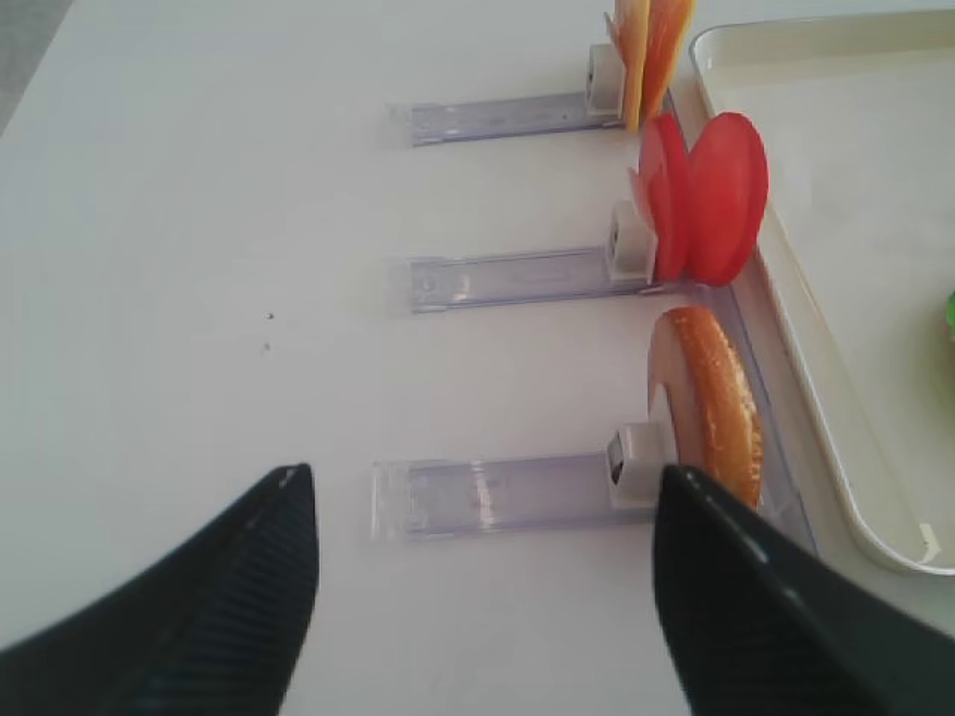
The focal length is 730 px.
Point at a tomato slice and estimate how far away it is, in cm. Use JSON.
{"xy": [727, 157], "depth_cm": 34.0}
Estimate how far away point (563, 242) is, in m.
0.417
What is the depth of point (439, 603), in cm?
30.4
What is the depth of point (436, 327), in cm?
38.8
